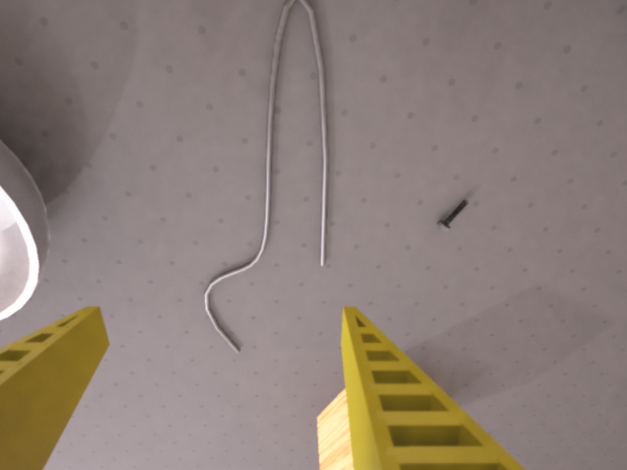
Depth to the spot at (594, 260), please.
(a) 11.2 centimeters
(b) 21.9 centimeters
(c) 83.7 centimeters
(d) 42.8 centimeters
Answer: b
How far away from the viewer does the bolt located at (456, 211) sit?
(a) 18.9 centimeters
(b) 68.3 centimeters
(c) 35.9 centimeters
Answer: a
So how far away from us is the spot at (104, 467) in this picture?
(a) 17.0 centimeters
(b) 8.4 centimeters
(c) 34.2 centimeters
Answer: c
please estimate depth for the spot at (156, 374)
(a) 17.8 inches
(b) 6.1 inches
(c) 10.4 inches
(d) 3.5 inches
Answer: c
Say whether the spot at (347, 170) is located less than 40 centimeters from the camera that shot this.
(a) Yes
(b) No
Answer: a
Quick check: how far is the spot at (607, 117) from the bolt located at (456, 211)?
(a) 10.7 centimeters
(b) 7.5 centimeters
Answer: b
